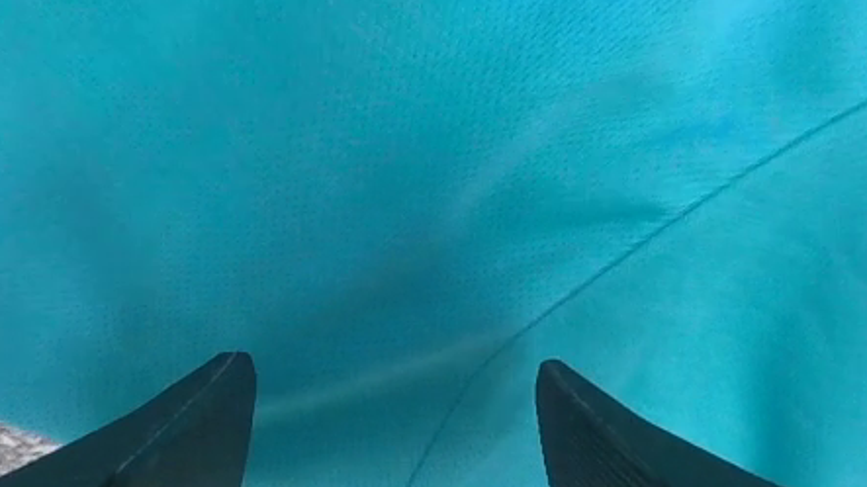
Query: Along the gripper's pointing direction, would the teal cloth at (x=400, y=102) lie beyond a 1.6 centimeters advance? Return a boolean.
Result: true
